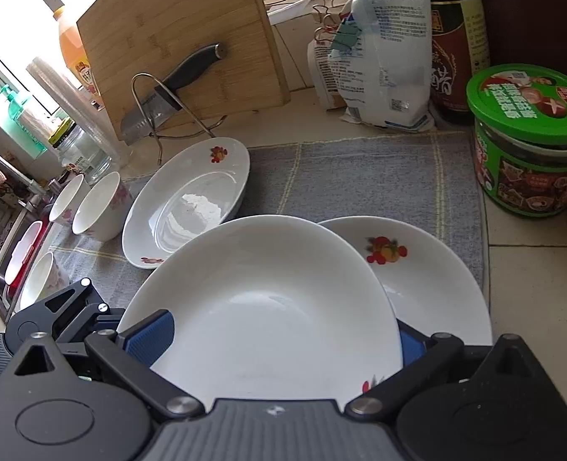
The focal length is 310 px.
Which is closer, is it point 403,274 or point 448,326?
point 448,326

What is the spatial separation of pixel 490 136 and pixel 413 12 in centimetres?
11.4

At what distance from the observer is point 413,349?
97 millimetres

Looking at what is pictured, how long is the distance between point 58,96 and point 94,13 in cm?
17.6

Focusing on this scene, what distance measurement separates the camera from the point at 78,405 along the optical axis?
4.7 centimetres

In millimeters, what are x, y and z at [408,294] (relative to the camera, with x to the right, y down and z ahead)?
(85, 43, 195)

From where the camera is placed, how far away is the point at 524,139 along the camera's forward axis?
0.138 metres

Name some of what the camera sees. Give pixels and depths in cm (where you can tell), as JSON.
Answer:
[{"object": "green-lidded jar", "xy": [533, 139], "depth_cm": 13.3}, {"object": "sauce bottle", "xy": [458, 39], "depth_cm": 18.7}, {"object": "wire rack", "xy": [169, 97]}, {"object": "sink", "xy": [18, 257]}, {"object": "wooden cutting board", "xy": [177, 39], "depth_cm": 31.3}, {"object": "clipped bag", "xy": [382, 52], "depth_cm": 23.2}]

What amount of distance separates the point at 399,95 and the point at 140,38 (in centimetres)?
34.2

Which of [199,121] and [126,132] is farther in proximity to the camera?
[126,132]

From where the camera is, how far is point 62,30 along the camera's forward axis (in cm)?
40.5

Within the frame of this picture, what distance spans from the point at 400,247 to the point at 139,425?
184 millimetres

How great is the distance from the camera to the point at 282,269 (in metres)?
0.163

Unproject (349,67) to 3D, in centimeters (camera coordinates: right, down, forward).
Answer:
(6.5, -16.0, 27.0)

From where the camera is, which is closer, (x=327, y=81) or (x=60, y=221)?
(x=327, y=81)

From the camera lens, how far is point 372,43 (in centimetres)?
23.4

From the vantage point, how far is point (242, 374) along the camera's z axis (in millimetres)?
147

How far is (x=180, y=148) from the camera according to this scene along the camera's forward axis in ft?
1.541
